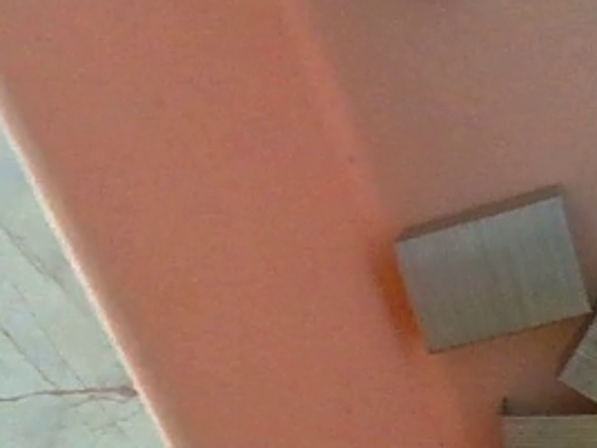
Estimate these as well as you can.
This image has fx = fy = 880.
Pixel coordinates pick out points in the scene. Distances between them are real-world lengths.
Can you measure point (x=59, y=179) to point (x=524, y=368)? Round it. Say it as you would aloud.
six centimetres
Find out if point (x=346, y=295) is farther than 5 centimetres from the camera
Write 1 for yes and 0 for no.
1
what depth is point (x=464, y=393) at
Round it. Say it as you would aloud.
ten centimetres
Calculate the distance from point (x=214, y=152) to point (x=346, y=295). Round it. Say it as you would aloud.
two centimetres
